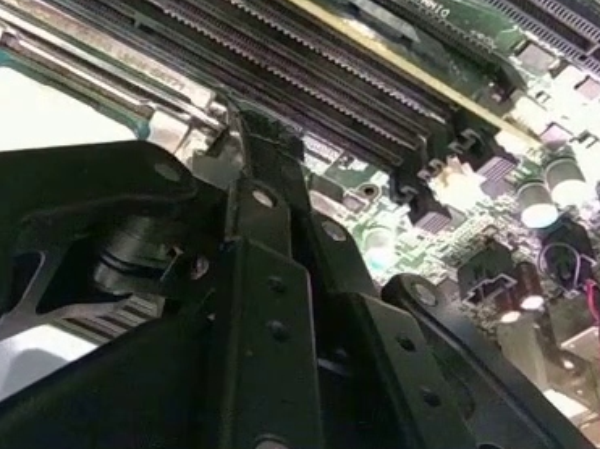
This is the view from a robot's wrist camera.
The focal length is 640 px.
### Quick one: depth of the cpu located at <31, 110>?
5.9 inches.

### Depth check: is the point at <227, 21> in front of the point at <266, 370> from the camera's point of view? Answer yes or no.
No.

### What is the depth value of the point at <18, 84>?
5.8 inches.

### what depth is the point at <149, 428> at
2.7 inches.

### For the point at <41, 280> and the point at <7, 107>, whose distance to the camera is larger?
The point at <7, 107>.

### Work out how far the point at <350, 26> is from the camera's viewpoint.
5.2 inches.

